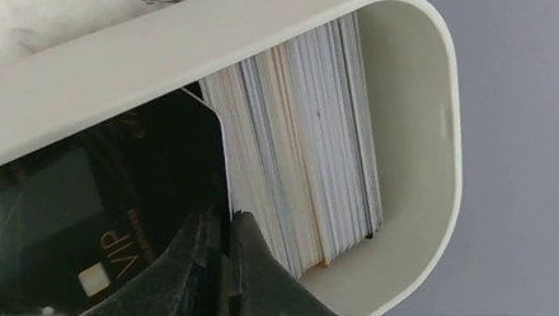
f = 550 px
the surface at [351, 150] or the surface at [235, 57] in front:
The surface at [235, 57].
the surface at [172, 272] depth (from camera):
96mm.
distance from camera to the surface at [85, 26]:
177mm.
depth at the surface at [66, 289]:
190mm.
